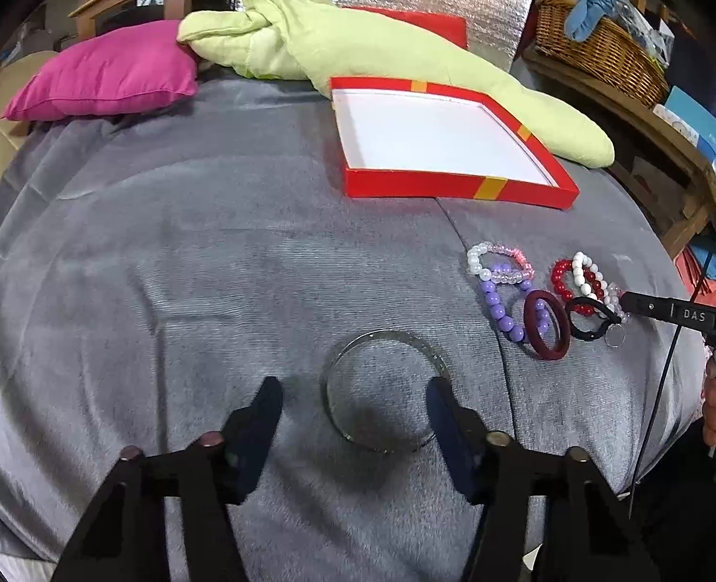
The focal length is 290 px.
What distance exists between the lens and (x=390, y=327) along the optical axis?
6.06 inches

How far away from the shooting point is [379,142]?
0.288 metres

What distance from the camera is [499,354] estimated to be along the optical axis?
0.154 metres

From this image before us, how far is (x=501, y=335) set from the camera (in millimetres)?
160

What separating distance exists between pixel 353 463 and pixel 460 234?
0.174 m

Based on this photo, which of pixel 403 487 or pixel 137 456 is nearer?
pixel 137 456

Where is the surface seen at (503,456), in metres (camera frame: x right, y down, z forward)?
(0.041, 0.045, 0.064)

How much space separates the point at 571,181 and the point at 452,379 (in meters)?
0.296

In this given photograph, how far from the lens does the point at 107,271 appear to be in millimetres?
153

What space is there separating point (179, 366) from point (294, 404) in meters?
0.064

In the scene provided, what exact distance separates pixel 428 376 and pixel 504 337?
0.059m

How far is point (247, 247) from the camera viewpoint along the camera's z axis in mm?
174

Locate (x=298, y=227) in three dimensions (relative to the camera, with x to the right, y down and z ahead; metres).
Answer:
(-0.040, -0.043, 0.191)

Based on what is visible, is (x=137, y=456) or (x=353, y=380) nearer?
(x=137, y=456)

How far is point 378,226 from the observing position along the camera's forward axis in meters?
0.203

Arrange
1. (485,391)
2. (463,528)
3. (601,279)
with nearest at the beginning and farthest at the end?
(463,528), (485,391), (601,279)

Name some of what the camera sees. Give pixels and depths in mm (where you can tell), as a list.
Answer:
- green pillow [399,57]: 335 mm
- open red box [436,138]: 318 mm
- silver bangle [382,391]
- wicker basket [600,46]
- magenta cushion [110,72]

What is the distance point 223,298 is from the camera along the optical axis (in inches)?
5.91
